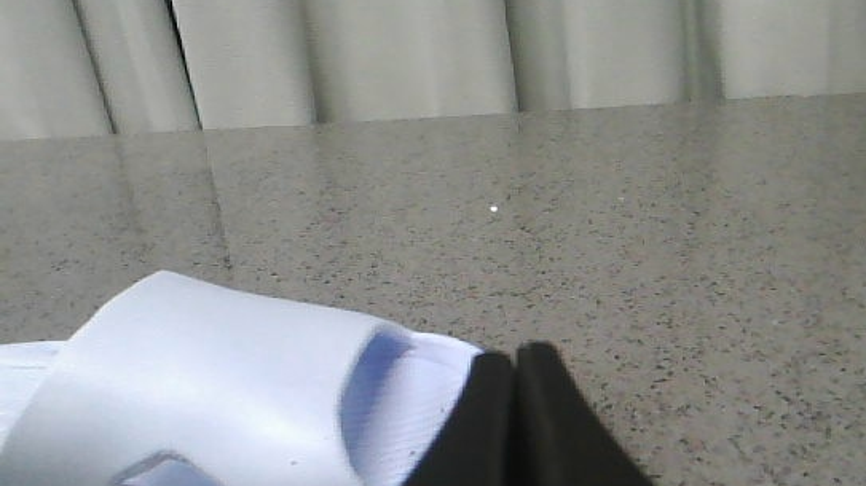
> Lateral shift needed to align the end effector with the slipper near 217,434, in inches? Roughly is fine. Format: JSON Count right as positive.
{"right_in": -3}
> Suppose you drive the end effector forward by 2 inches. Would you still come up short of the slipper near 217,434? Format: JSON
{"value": true}
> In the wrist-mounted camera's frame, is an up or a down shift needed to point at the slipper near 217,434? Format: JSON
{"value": "down"}
